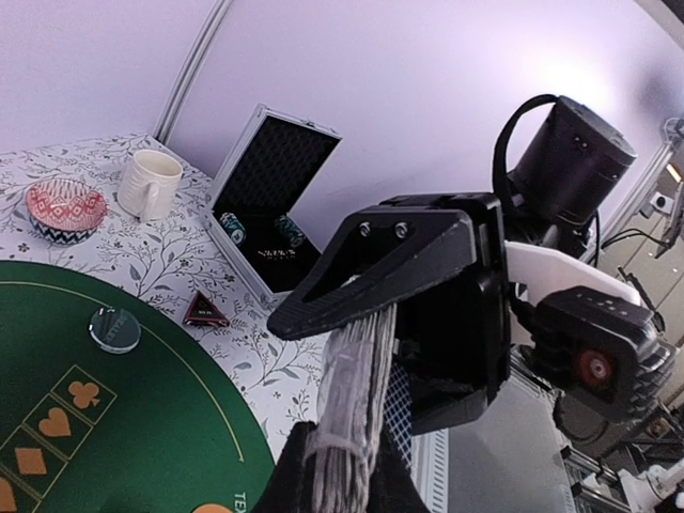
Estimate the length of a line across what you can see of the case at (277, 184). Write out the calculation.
Real size ≈ 28.6 cm
Opposite edges: (244, 282), (300, 119)
Size in pixels = √((300 - 244)² + (282 - 119)²) = 172 px
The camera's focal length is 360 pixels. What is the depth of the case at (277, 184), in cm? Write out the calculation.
Distance from the camera = focal length × real size / size in pixels = 360 × 28.6 / 172 = 59.9 cm
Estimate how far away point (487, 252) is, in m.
0.144
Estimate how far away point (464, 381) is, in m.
0.153
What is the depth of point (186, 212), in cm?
62.7
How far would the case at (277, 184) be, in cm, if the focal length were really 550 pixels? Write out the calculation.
Distance from the camera = focal length × real size / size in pixels = 550 × 28.6 / 172 = 91.5 cm
